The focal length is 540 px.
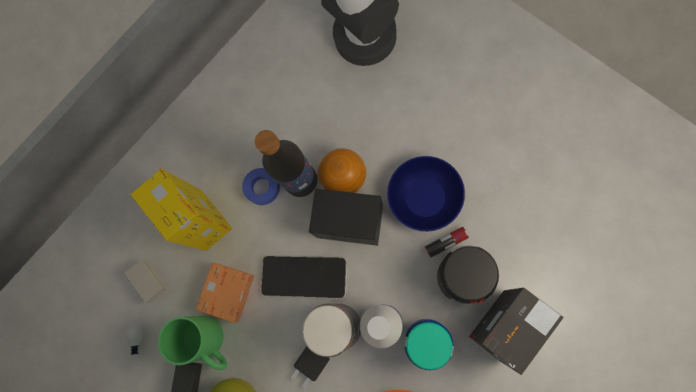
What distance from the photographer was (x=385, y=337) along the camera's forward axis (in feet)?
2.396

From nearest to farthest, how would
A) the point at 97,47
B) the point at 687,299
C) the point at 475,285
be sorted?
the point at 475,285
the point at 687,299
the point at 97,47

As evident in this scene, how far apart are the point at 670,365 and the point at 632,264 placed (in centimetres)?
15.7

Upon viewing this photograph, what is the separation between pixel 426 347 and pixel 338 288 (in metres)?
0.191

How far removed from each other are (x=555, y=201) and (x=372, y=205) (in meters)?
0.303

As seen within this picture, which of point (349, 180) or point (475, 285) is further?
point (349, 180)

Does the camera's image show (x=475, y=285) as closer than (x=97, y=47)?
Yes

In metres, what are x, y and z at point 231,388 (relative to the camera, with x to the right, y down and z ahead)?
(-0.175, 0.290, 0.818)

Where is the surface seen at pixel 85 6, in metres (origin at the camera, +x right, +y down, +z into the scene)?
(-0.938, -0.675, 1.935)

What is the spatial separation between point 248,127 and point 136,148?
211mm

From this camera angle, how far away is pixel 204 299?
34.80 inches

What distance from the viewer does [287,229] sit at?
922 millimetres

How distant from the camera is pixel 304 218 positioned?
92.3 cm

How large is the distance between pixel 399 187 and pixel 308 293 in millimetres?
231

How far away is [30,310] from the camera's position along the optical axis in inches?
37.25

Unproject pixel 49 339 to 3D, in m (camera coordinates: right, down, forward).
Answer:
(-0.514, 0.246, 0.932)

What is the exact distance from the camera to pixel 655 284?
83.9cm

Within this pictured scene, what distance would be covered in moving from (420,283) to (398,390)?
0.168 meters

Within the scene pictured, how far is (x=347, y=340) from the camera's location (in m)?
0.740

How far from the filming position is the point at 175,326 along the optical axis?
85.4cm

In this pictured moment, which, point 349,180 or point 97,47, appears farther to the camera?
point 97,47

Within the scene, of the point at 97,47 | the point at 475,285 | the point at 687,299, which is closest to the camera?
the point at 475,285

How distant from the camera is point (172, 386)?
33.97 inches
